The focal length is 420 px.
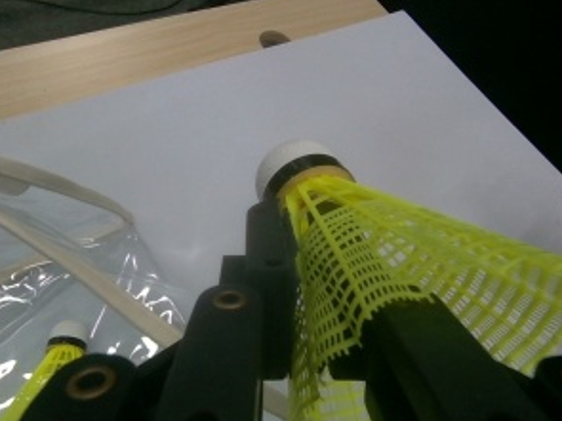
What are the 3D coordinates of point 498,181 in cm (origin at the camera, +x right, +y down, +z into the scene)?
(28.4, -3.7, 55.7)

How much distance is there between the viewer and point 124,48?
0.47m

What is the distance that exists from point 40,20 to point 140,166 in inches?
47.32

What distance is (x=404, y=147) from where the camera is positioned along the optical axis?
52.7cm

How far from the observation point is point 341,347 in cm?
7.4

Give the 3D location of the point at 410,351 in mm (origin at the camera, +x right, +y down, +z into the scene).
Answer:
(18, 20, 60)

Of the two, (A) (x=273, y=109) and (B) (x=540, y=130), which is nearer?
(A) (x=273, y=109)

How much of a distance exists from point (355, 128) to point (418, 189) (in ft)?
0.34

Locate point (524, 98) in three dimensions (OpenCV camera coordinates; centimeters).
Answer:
(54.1, -25.0, 94.8)

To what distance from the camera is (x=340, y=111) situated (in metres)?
0.52

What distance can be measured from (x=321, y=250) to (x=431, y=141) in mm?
506

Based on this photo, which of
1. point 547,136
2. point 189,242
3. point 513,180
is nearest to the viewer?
point 189,242

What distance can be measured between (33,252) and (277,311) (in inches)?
12.21

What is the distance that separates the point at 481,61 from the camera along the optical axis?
100.8 centimetres

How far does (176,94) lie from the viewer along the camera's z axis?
43.9 centimetres

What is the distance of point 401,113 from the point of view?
554 millimetres

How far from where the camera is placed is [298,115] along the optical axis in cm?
48.8

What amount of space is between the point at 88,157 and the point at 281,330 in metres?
0.35

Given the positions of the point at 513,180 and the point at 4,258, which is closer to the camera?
the point at 4,258

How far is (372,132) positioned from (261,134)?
5.84 inches

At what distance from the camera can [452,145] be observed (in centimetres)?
56.0

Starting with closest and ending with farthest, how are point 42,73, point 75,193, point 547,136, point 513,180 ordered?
point 75,193, point 42,73, point 513,180, point 547,136

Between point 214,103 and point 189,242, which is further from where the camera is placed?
point 214,103
